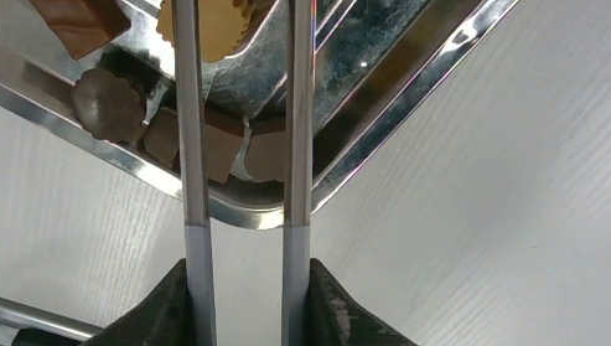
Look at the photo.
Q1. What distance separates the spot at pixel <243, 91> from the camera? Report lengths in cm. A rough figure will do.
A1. 21 cm.

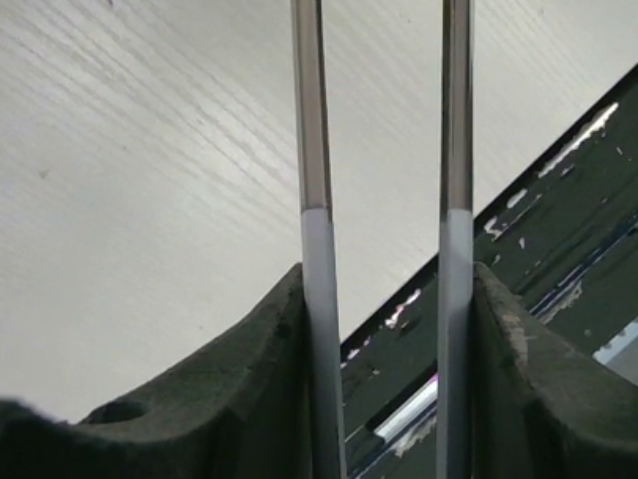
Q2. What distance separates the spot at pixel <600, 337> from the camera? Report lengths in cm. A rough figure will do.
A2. 36 cm.

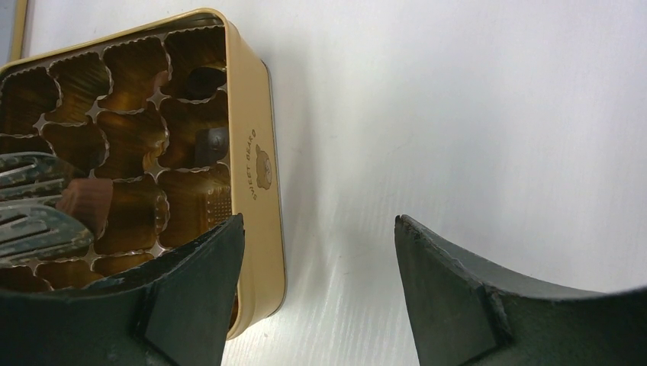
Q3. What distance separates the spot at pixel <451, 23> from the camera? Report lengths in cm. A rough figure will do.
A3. 20 cm.

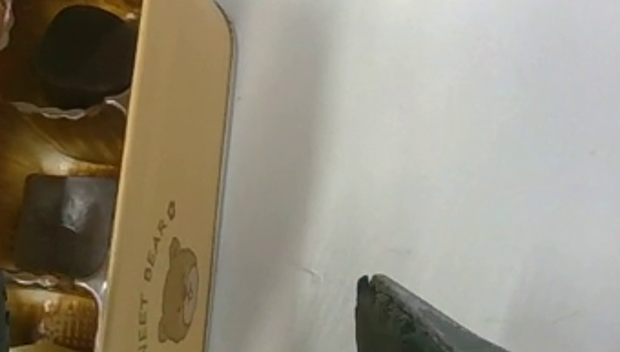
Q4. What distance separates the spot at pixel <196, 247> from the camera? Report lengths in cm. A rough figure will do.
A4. 21 cm.

